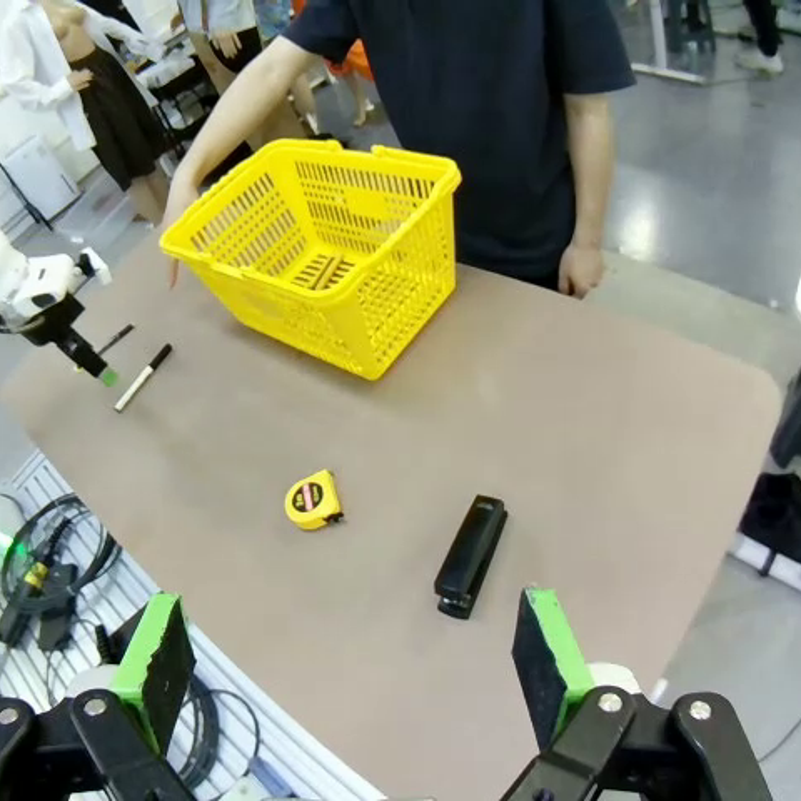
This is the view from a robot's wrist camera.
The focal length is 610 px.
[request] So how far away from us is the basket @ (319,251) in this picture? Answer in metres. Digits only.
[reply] 0.952
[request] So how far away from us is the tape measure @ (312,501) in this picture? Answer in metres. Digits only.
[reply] 0.661
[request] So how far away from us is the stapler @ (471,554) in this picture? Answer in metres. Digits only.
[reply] 0.549
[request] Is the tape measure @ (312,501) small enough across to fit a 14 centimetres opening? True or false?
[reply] true
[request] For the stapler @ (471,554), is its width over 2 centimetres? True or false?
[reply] true
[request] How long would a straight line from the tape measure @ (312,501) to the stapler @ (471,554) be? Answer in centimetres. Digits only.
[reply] 19.3
